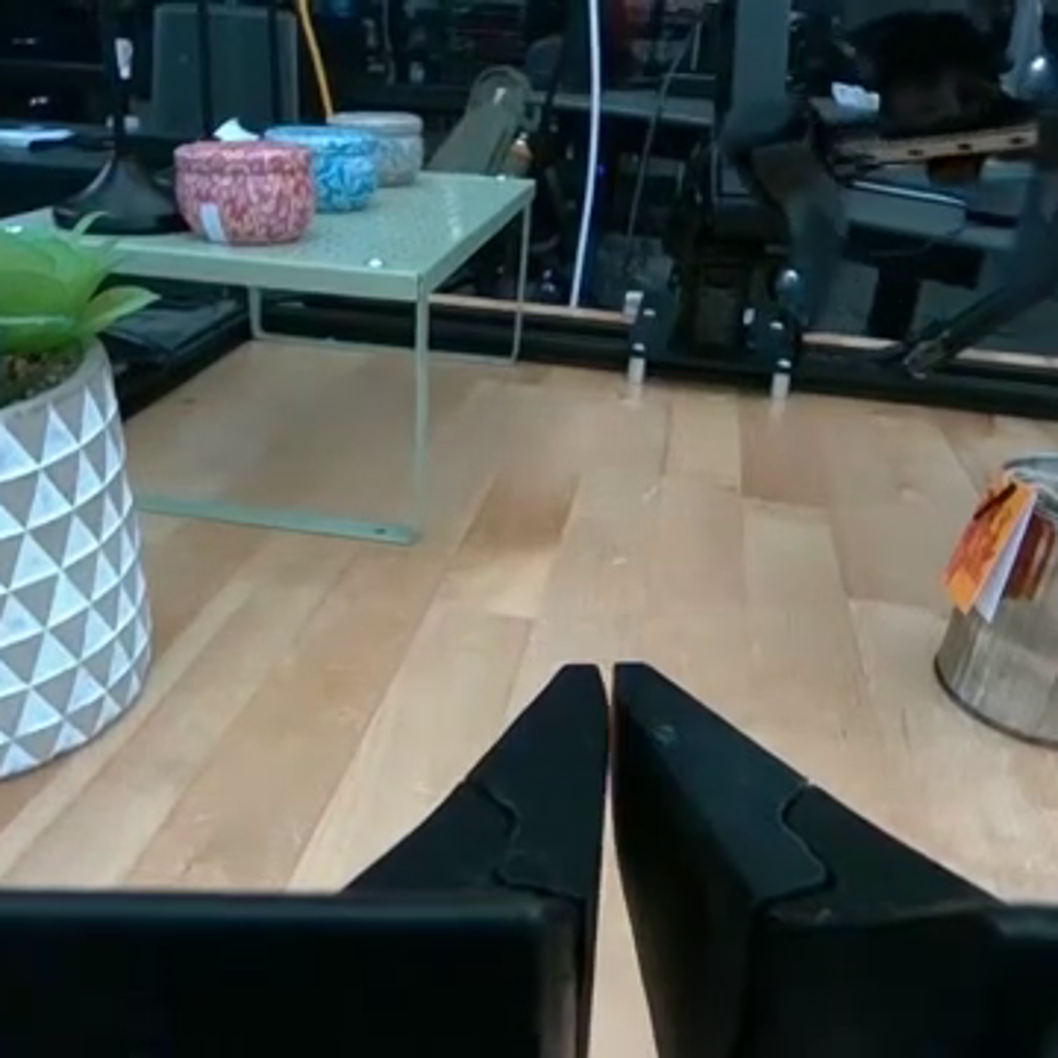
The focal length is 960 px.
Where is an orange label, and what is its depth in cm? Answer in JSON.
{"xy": [988, 542], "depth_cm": 35.0}
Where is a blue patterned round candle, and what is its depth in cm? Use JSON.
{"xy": [342, 148], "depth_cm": 51.2}
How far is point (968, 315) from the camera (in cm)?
66.1
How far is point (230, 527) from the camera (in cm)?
47.3
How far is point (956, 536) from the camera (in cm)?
50.7
